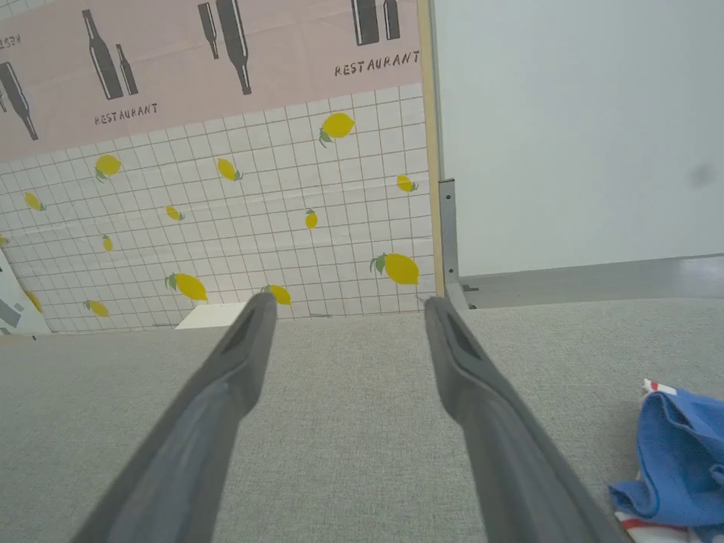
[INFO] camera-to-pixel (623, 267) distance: 1.075 meters
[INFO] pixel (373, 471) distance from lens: 0.253 meters
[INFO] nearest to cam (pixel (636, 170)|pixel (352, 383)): Pixel (352, 383)
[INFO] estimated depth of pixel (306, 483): 0.249 meters
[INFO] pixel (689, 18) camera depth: 0.834 meters
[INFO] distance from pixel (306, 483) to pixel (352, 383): 0.102 meters
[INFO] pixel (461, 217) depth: 1.064 meters
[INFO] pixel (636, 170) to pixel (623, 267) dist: 0.266 meters
